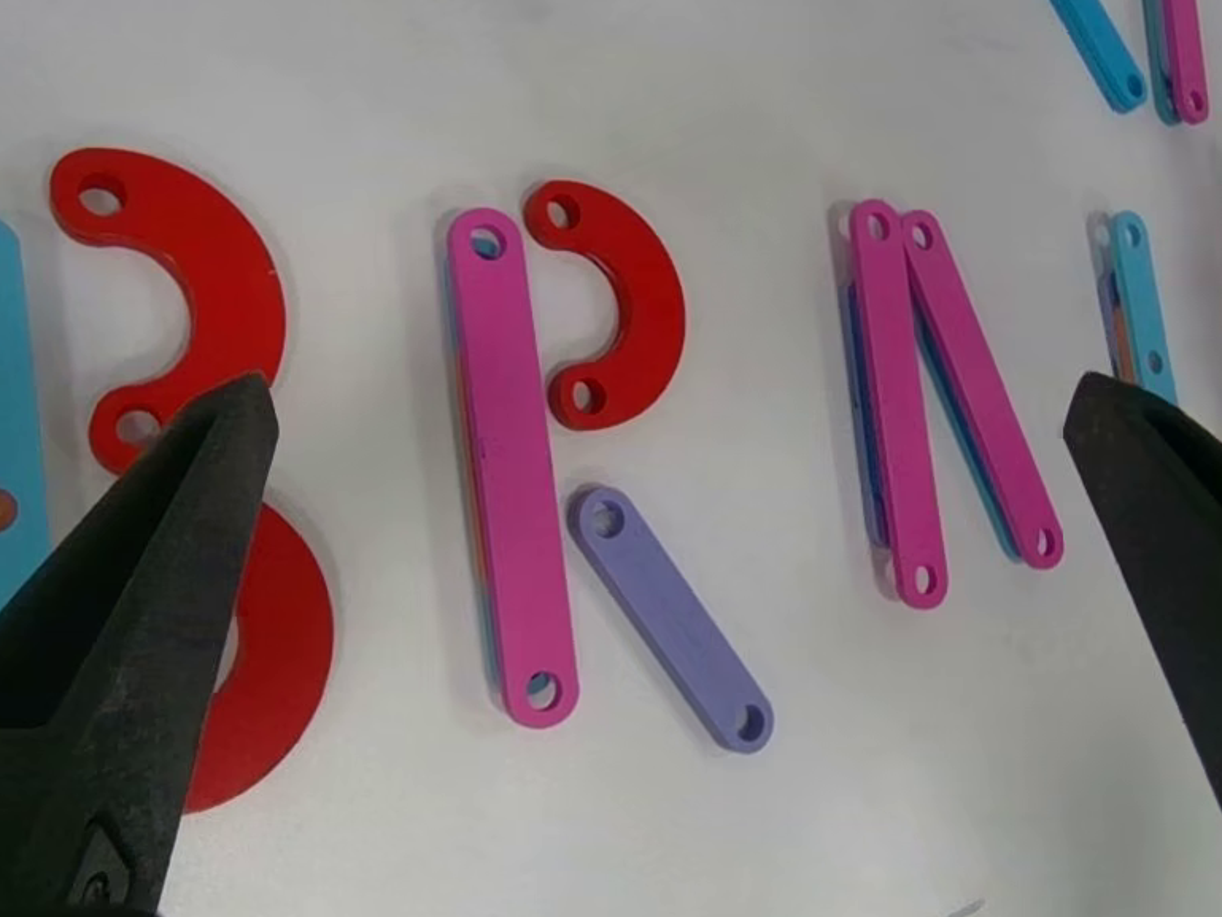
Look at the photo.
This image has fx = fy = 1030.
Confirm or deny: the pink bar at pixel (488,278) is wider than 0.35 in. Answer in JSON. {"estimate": true}
